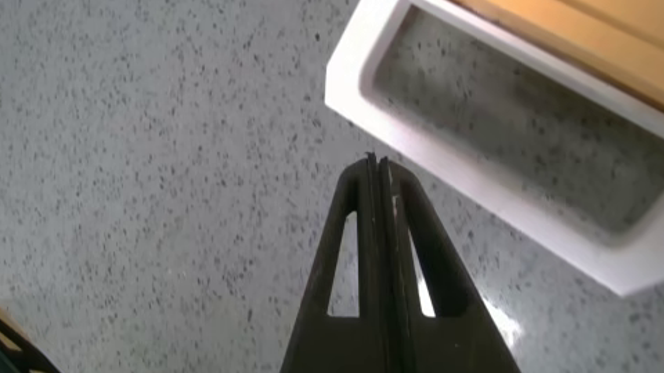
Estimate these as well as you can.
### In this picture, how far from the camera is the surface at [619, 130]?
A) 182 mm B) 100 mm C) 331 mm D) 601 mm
A)

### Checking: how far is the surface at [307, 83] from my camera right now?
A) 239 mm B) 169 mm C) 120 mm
A)

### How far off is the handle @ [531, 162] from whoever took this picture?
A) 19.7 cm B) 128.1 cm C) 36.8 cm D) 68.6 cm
A)

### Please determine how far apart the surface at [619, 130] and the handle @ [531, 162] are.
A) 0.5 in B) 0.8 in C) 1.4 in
C)

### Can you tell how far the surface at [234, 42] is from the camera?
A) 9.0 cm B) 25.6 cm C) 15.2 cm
B)

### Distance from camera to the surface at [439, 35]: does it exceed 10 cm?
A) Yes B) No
A)

